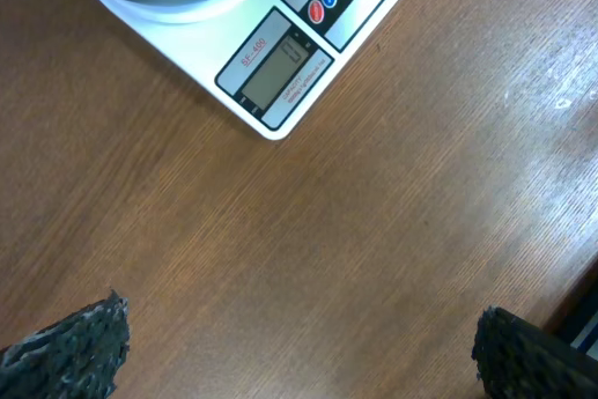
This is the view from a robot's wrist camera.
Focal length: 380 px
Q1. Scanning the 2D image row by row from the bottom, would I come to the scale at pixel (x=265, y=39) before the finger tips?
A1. No.

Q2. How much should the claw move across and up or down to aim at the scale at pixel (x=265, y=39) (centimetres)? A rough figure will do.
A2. Shift 3 centimetres left and 5 centimetres up.

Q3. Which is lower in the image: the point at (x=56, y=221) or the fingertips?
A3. In the image, the fingertips appear lower than the point at (x=56, y=221).

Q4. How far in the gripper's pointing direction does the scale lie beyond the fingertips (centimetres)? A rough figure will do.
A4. About 21 centimetres, forward only.

